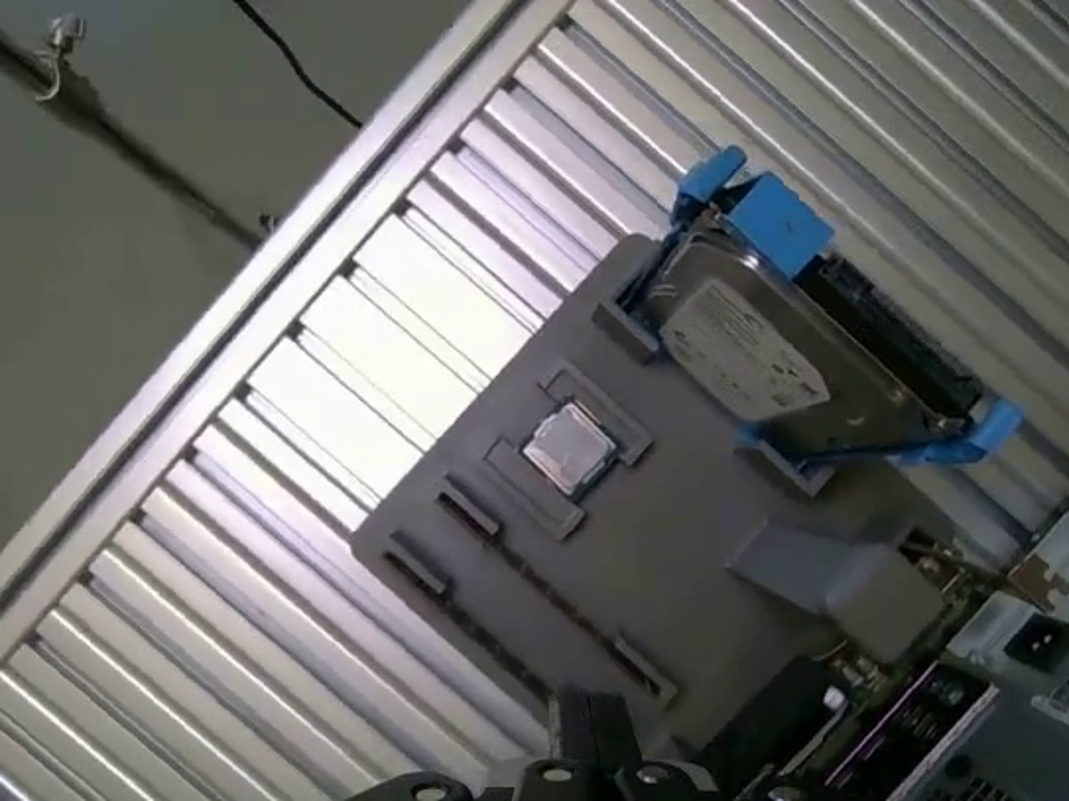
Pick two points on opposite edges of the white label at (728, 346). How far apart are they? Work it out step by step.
Physical size ≈ 6.0 cm
Edges: (684, 302), (792, 410)
Size in pixels = sqrt((792 - 684)^2 + (410 - 302)^2) = 153 px
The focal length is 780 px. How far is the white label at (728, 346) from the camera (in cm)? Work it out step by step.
Depth = focal length * physical size / size in pixels = 780 * 6.0 / 153 = 30.6 cm
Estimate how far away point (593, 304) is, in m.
0.367
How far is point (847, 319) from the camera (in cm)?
22.3
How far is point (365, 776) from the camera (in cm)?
37.8
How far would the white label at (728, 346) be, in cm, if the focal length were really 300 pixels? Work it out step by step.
Depth = focal length * physical size / size in pixels = 300 * 6.0 / 153 = 11.8 cm
